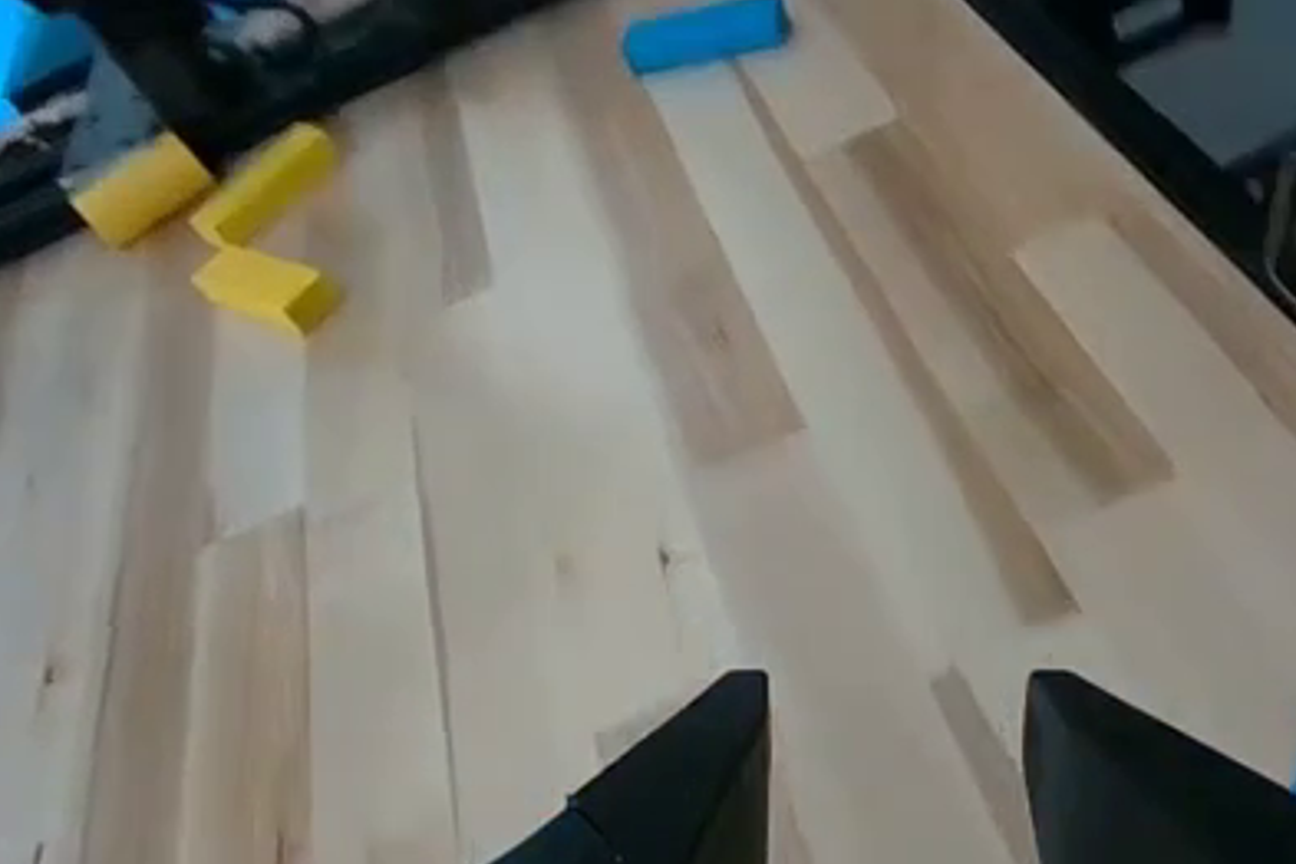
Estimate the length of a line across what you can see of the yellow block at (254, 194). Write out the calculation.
Real size ≈ 7.7 cm
Opposite edges: (206, 236), (324, 135)
Size in pixels = √((324 − 206)² + (236 − 135)²) = 155 px
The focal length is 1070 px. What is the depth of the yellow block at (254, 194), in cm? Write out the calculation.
Depth = focal length × real size / size in pixels = 1070 × 7.7 / 155 = 53.2 cm
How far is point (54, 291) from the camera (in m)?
0.54
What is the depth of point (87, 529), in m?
0.42
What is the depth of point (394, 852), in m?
0.29
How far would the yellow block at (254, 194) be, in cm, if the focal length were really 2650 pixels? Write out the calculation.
Depth = focal length × real size / size in pixels = 2650 × 7.7 / 155 = 131.6 cm
